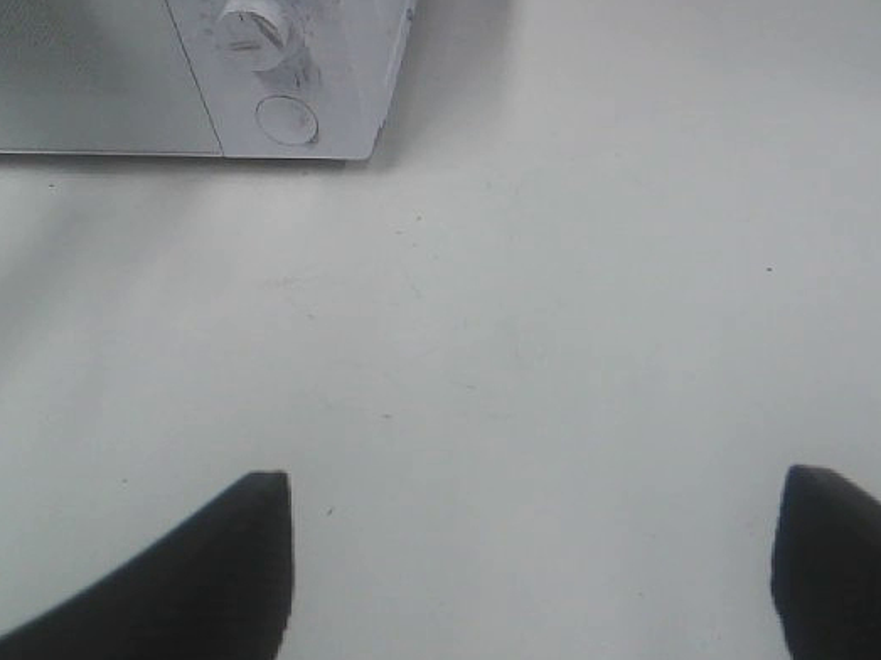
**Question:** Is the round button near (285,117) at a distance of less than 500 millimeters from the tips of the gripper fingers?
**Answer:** yes

